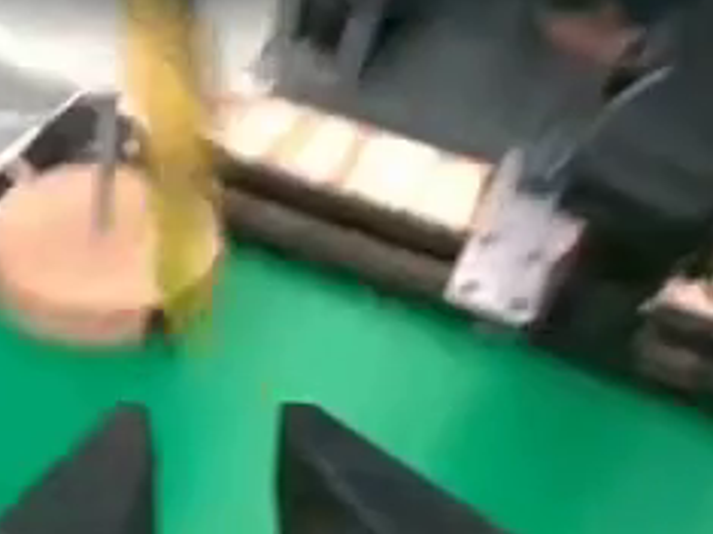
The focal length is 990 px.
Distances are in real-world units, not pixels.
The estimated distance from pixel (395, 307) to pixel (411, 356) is 4.3 cm.
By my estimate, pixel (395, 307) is 64.5 cm from the camera.
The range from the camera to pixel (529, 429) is 58.9 cm.
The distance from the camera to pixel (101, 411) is 51.7 cm.
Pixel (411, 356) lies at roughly 61.3 cm from the camera.
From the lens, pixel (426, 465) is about 54.7 cm away.
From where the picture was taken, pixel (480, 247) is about 66.1 cm away.
